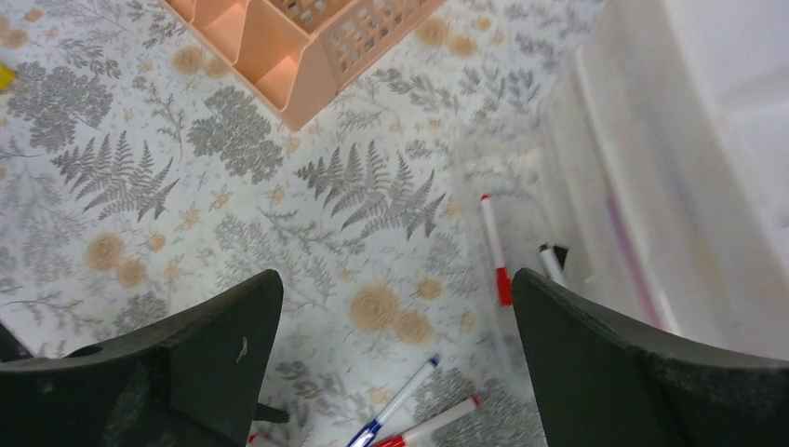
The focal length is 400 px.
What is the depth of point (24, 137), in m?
0.463
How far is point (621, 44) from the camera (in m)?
0.226
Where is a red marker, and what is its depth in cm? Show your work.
Location: (502, 278)
Endpoints: (486, 194), (507, 305)
Apparent span = sqrt((507 - 486)**2 + (305 - 194)**2) = 113 px
Real span ~ 10.5 cm
Distance from the camera = focal length * real span / apparent span = 400 * 10.5 / 113 = 37.2 cm
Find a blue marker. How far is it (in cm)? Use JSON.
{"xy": [404, 395], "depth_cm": 35.2}
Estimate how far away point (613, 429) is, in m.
0.079
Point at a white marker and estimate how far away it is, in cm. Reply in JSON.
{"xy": [469, 404], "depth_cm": 34.4}
